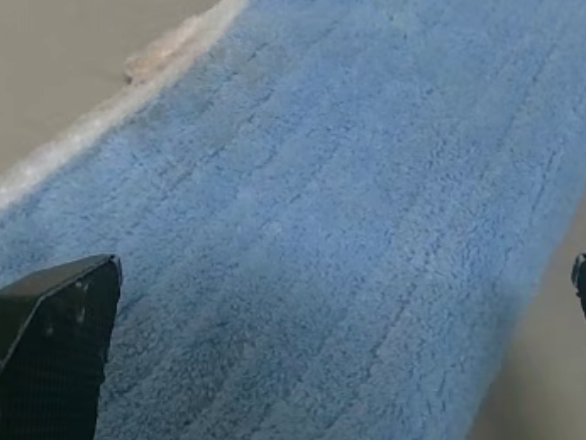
nearer item, the cloth near (388, 154) vs pixel (329, 337)	pixel (329, 337)
depth to pixel (571, 119) (cm)	14
closest to lens, pixel (566, 55) or pixel (336, 352)	pixel (336, 352)
measured depth of pixel (11, 56) (cm)	18
